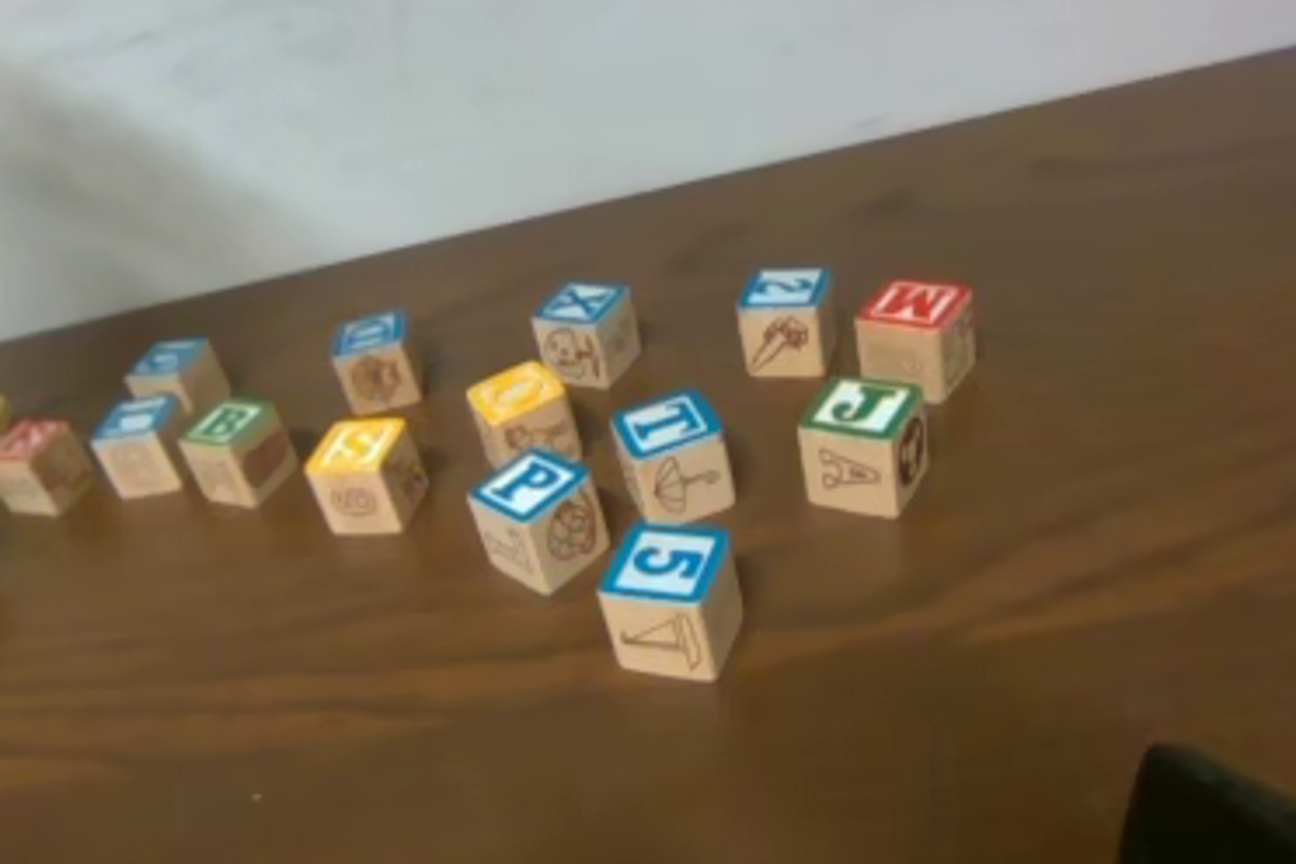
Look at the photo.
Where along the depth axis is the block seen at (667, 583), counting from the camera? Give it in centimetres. Approximately 30.3 centimetres.
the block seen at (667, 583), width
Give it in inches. Approximately 1.5 inches.
